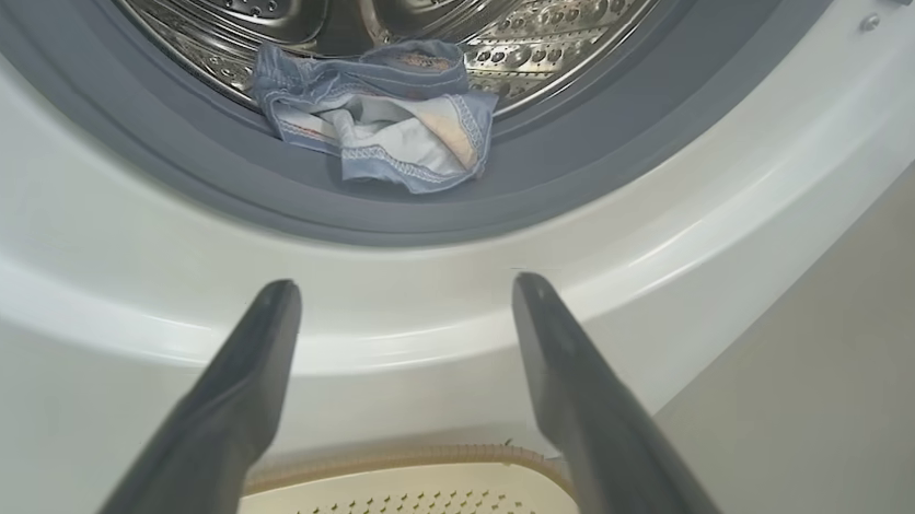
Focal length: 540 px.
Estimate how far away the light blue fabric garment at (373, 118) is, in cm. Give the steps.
Real size: about 10.9 cm
Edge pixels: (269, 121), (491, 115)
Size in pixels = sqrt((491 - 269)^2 + (121 - 115)^2) = 222 px
Depth = focal length * real size / size in pixels = 540 * 10.9 / 222 = 26.5 cm
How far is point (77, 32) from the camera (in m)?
0.158
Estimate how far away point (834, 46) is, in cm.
24.7
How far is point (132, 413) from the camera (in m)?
0.264
